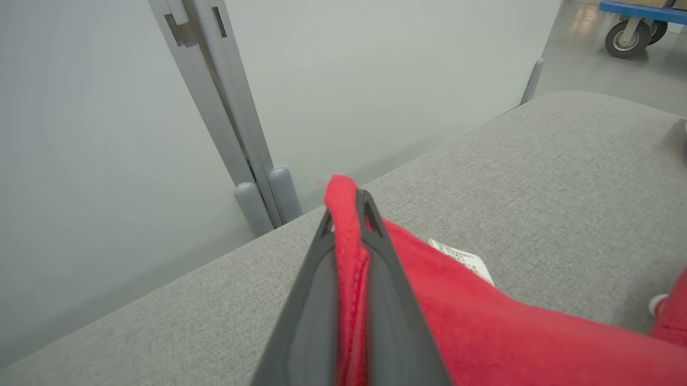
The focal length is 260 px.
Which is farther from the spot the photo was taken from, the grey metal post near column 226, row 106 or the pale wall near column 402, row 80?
The pale wall.
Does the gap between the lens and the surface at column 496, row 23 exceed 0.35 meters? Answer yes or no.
Yes.
